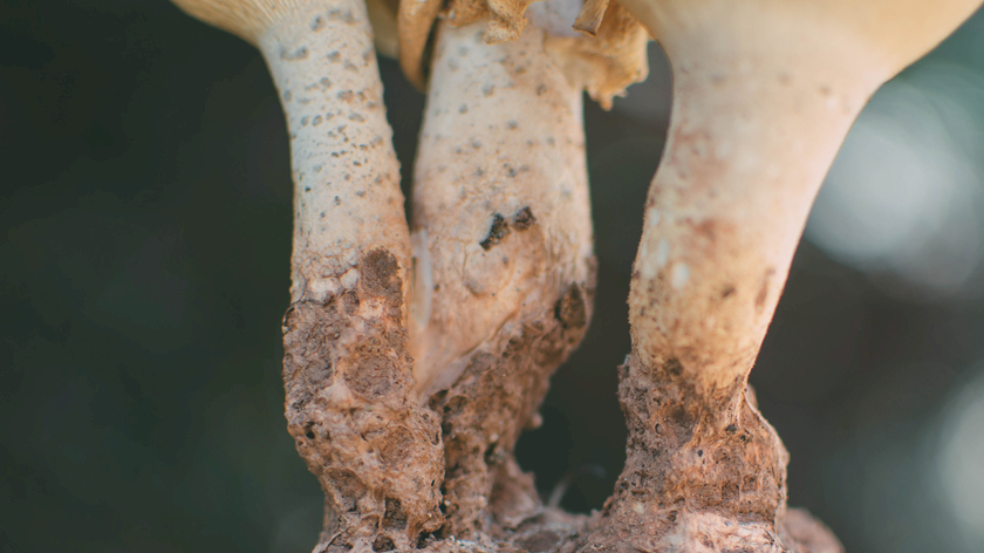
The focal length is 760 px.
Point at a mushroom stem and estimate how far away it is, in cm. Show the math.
Location: (735, 198)
Endpoints: (674, 375), (792, 36)
Size in the image = sqrt((792 - 674)^2 + (375 - 36)^2) = 359 px
Physical size: about 3.0 cm
Depth = focal length * physical size / size in the image = 760 * 3.0 / 359 = 6.4 cm
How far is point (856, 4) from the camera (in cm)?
6.0
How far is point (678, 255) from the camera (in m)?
0.065
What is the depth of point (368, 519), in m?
0.071
